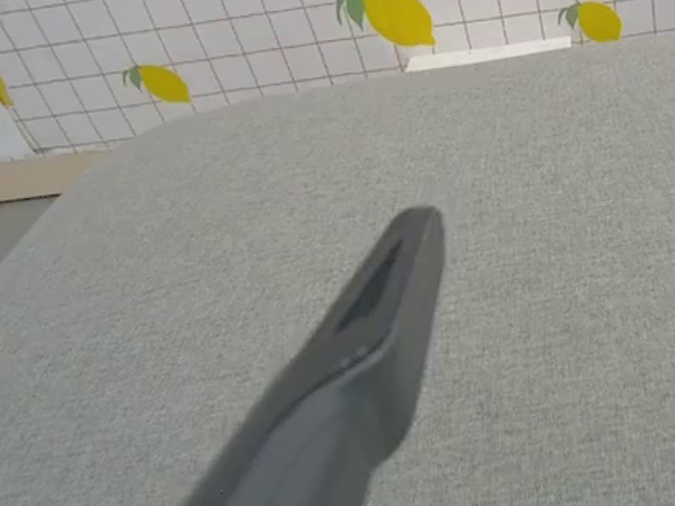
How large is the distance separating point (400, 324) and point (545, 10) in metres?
0.922

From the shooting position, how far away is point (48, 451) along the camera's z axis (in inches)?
12.72

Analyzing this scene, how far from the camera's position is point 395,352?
8.6 centimetres

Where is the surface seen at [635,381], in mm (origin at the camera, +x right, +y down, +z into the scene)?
(95, 43, 236)

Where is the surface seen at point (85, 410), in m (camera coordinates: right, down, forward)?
(-0.092, 0.059, 0.331)

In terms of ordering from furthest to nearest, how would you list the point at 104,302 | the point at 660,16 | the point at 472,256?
the point at 660,16 → the point at 104,302 → the point at 472,256

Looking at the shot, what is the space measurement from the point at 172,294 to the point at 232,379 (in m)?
0.073

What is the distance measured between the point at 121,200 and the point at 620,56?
0.967ft

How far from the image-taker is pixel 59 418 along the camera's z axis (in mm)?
334

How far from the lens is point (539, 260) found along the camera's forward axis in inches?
11.50

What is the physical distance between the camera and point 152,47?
1.072 meters

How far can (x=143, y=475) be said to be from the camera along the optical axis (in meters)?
0.293

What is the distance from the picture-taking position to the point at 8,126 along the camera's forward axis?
3.953ft

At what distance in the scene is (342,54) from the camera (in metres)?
1.021

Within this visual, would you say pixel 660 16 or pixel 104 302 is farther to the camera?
pixel 660 16

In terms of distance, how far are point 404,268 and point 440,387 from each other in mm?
179

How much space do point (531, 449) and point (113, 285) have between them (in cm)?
22.9

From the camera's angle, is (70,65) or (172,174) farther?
(70,65)

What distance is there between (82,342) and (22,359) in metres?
0.028

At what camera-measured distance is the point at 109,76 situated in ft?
3.661

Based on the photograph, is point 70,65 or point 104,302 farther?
point 70,65

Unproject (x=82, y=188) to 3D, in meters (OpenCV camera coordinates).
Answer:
(-0.146, -0.041, 0.508)

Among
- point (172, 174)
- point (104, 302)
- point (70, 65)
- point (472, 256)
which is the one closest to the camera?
point (472, 256)
